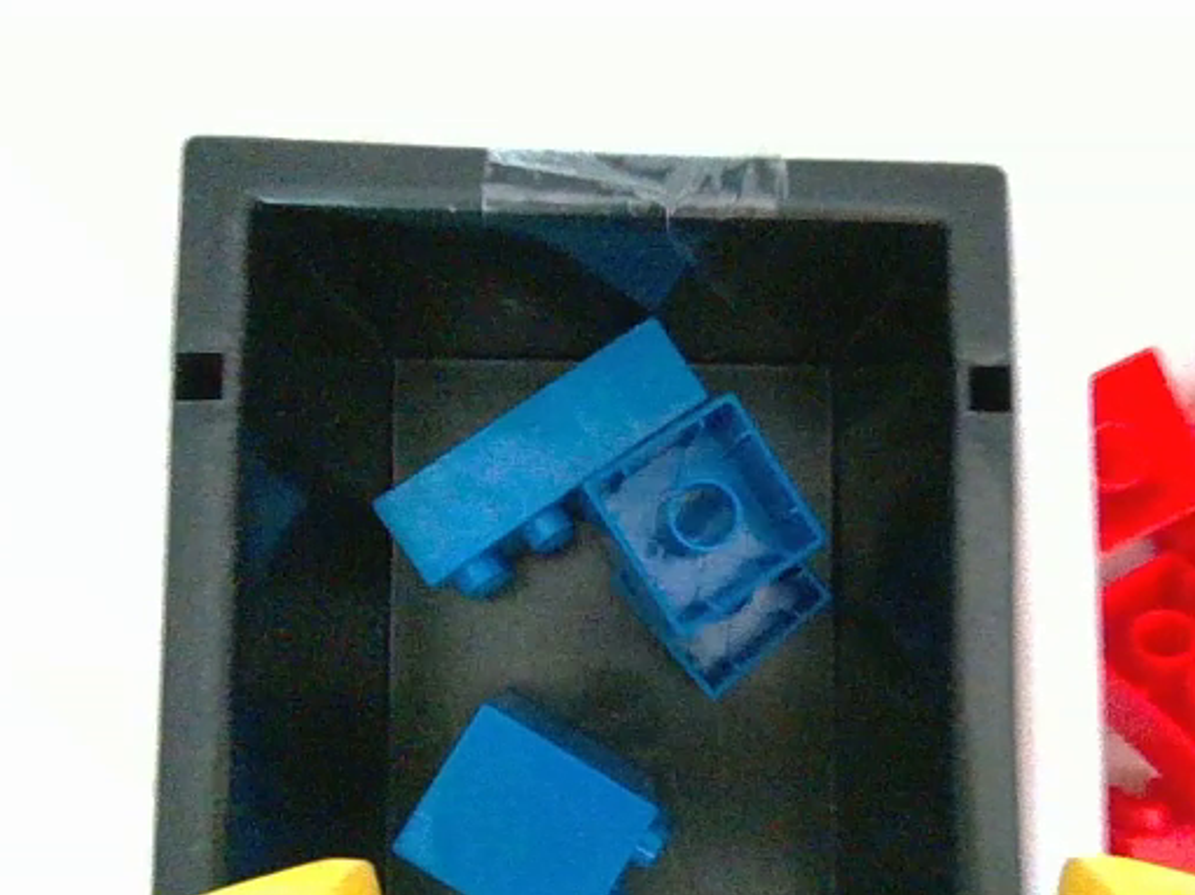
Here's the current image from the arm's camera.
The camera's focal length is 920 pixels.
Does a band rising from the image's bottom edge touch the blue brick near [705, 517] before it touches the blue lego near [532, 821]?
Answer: No.
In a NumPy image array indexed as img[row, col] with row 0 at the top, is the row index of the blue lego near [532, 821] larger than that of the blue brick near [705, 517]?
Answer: Yes.
